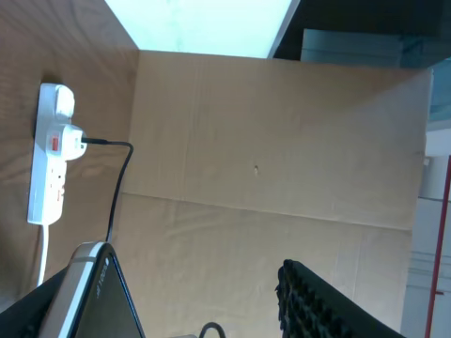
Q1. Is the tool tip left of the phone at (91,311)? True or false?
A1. false

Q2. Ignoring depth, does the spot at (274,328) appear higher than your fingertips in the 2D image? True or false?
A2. false

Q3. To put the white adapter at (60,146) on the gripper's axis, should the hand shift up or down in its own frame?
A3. down

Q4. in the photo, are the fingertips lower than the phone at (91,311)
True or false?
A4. false

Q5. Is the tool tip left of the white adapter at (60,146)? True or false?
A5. false

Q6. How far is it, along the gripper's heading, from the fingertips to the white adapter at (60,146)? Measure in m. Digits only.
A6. 0.315

